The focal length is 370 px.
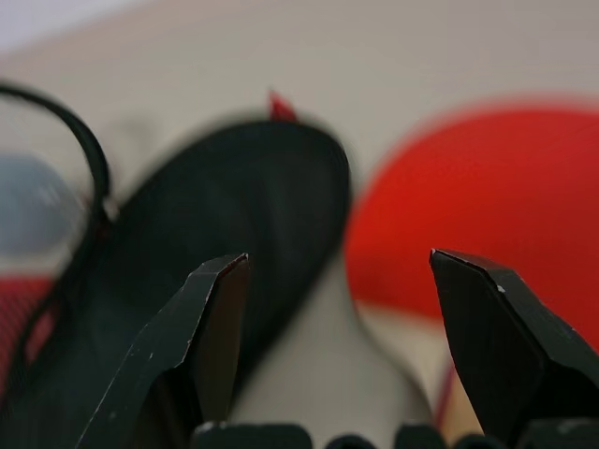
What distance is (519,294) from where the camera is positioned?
71mm

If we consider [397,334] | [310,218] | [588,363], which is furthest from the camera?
[310,218]

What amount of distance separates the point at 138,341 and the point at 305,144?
170 millimetres

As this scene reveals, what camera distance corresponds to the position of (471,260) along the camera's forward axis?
0.279 ft

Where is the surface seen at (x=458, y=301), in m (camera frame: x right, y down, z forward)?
(0.039, 0.019, 0.088)

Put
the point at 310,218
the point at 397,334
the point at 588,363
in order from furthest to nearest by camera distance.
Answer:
the point at 310,218 → the point at 397,334 → the point at 588,363

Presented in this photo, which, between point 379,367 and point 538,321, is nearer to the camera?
point 538,321

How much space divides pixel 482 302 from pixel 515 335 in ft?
0.036

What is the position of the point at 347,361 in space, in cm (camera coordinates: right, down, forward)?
(2.1, 5.5, 14.6)

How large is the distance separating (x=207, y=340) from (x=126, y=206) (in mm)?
200

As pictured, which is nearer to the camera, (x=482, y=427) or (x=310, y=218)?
(x=482, y=427)

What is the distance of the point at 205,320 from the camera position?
0.066m

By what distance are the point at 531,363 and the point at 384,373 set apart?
3.34 inches

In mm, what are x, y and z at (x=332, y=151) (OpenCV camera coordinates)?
(21, -41, 205)

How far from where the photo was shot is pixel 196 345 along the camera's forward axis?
6.2cm

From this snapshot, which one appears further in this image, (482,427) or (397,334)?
(397,334)

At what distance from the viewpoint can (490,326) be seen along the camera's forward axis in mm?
72

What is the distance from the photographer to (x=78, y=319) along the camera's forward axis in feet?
0.679

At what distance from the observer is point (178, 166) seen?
245 millimetres

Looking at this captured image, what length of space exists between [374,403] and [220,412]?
0.269ft

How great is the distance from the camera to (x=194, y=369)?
0.060m

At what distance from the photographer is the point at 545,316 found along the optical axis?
0.066m

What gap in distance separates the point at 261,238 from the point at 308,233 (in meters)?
0.025
